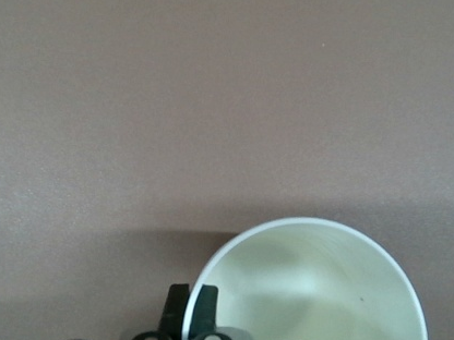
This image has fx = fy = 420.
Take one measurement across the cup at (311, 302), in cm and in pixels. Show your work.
True size ≈ 7.7 cm
Opposite edges: (198, 279), (424, 325)
Apparent size = √((424 - 198)² + (325 - 279)²) = 231 px
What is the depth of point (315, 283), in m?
0.194
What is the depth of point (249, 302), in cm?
20.2
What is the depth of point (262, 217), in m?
0.220
